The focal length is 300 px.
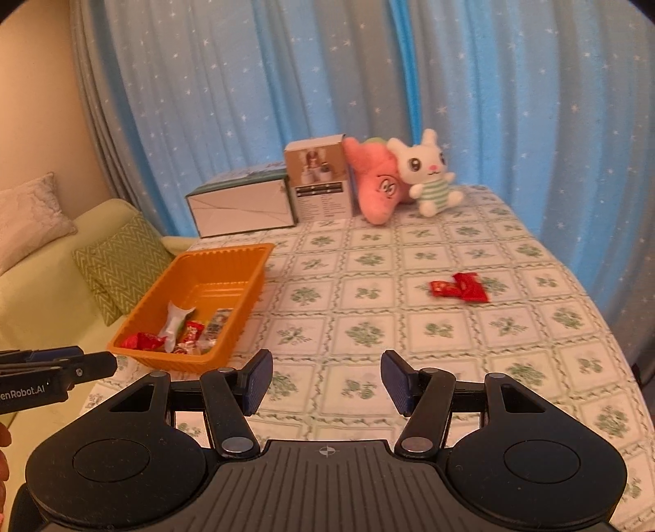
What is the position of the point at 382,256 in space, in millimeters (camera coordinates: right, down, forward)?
(100, -47, 544)

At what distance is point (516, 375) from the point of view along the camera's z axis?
0.299m

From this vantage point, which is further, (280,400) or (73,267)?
(73,267)

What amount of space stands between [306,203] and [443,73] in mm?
505

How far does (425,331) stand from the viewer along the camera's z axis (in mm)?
390

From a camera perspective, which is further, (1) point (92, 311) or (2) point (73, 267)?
(1) point (92, 311)

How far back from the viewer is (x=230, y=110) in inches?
36.03

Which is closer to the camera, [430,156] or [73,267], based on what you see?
[430,156]

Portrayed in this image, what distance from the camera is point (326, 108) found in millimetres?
839

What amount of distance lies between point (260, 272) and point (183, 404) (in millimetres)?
399

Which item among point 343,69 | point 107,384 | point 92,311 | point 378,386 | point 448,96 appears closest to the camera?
point 378,386

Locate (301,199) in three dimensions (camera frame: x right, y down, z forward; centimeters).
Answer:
(-5.9, -19.7, 69.8)

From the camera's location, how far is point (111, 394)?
374mm

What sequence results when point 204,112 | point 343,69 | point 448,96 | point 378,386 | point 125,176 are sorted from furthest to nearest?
point 125,176, point 204,112, point 343,69, point 448,96, point 378,386

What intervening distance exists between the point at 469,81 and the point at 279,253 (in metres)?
0.655

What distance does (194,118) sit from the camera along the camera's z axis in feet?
3.290

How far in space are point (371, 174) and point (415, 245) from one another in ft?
0.692

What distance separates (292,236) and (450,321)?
41.1 centimetres

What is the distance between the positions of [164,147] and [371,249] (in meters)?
1.148

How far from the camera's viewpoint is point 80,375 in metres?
0.149

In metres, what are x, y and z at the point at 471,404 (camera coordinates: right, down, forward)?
(0.045, 0.037, 0.081)

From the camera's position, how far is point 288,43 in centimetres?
72.1

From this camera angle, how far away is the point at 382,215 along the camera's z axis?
0.625 metres
